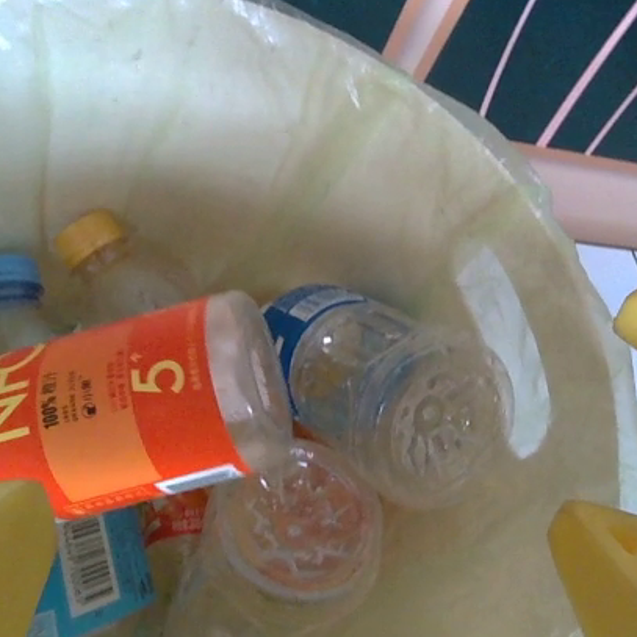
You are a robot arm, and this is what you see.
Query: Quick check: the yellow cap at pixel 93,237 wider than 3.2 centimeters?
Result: no
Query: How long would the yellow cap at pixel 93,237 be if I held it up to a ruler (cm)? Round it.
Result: around 3 centimeters
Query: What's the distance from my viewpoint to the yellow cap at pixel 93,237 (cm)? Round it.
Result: around 30 centimeters
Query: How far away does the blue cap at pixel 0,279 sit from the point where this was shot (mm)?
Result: around 273 millimeters
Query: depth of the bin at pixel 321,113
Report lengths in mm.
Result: around 263 millimeters
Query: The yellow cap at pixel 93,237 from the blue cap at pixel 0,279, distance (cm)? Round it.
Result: around 4 centimeters
